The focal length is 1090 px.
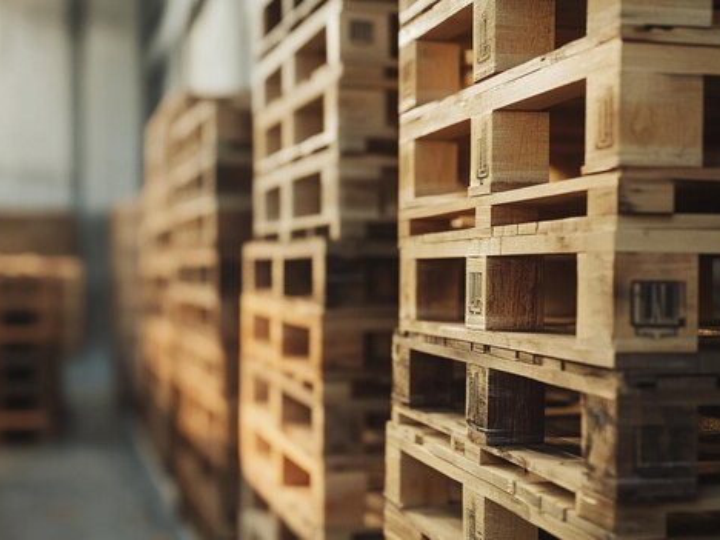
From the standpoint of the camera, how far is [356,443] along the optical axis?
13.5 feet

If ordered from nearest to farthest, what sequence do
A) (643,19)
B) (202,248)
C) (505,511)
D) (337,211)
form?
(643,19), (505,511), (337,211), (202,248)

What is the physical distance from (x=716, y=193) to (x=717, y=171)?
46 centimetres

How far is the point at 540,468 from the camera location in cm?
247

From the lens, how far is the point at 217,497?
6.16 metres

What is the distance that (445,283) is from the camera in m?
3.35

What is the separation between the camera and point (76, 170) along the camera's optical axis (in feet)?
59.4

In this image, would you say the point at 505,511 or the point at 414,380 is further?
the point at 414,380

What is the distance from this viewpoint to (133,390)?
12.4 metres

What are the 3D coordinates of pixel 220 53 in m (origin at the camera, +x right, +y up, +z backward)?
(-1.37, 2.14, -10.85)

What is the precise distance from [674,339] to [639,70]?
54 centimetres

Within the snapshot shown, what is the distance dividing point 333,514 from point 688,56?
7.89 ft

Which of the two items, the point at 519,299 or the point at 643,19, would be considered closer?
the point at 643,19

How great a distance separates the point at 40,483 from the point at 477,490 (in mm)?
7249

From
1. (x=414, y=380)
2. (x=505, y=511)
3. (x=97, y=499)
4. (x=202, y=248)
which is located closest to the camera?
(x=505, y=511)

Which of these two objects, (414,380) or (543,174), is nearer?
(543,174)

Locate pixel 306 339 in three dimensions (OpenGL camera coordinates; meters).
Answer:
(-0.24, -0.31, -4.88)

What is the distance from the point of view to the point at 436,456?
119 inches

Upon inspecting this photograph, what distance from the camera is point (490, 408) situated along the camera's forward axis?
2718mm

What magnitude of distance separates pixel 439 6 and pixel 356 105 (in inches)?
41.5

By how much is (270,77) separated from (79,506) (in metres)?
4.52

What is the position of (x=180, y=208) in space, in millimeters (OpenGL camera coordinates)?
(-1203, 413, -7387)

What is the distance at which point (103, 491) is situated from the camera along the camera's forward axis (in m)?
8.84
